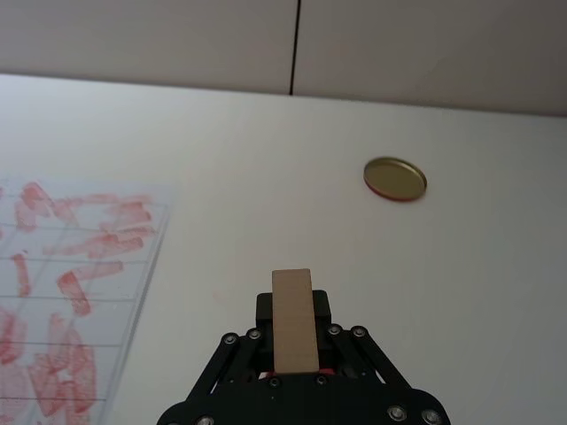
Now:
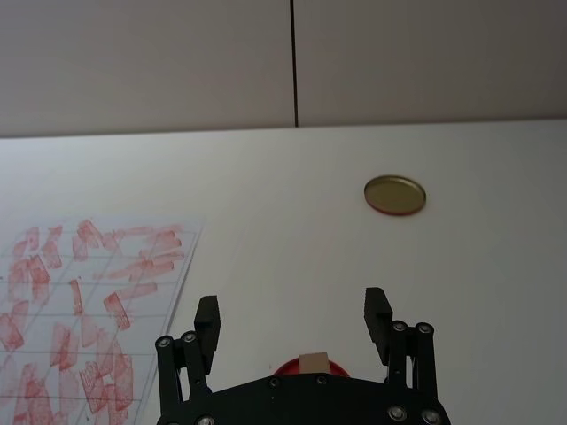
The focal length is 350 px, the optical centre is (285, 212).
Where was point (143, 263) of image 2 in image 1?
[106, 238]
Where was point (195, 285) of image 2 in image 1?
[165, 266]
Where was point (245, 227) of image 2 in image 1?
[225, 202]
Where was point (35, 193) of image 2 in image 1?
out of view
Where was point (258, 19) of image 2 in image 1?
out of view
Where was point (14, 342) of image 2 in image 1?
out of view
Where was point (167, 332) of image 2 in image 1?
[136, 320]
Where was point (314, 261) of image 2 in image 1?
[300, 245]
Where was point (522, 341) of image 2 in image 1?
[507, 337]
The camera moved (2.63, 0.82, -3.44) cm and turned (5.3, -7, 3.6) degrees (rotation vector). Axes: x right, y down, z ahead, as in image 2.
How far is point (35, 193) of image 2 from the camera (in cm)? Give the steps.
In image 1: out of view, so can't triangulate
Estimated depth ≈ 43.2 cm
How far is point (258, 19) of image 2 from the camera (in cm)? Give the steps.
In image 1: out of view, so can't triangulate
Estimated depth ≈ 44.5 cm
